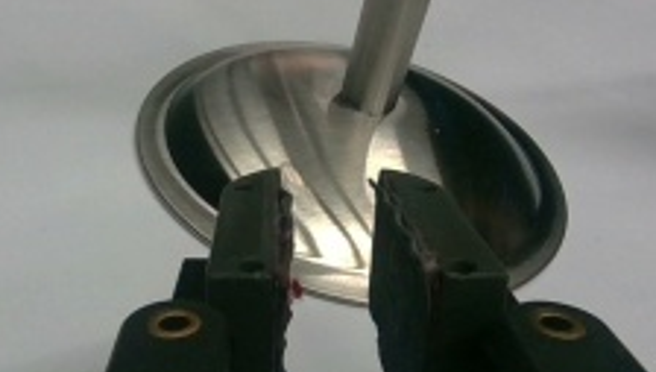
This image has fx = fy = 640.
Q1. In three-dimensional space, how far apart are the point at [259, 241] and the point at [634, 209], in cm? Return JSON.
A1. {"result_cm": 18.9}

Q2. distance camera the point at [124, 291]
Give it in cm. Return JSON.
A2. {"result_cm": 15.1}

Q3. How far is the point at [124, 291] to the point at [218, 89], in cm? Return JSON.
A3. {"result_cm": 9.6}

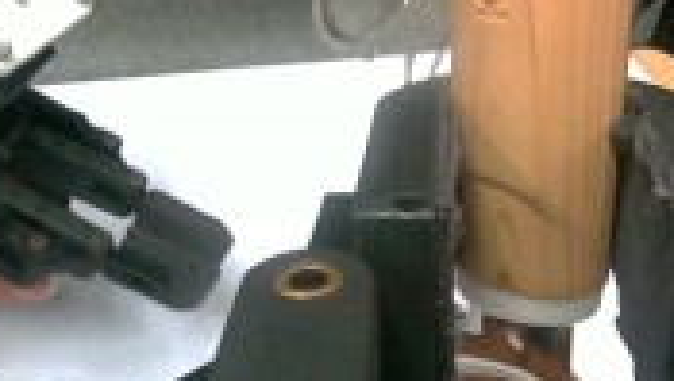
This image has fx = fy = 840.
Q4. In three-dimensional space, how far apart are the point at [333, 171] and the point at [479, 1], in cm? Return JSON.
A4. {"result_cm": 38.2}

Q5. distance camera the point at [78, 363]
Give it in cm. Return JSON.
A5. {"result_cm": 37.8}

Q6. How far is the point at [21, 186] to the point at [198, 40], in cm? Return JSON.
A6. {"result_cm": 111.6}

